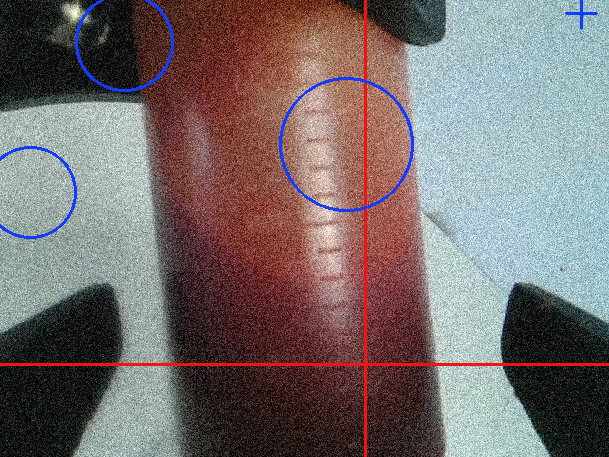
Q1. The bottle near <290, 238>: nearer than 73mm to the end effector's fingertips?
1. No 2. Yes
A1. 2

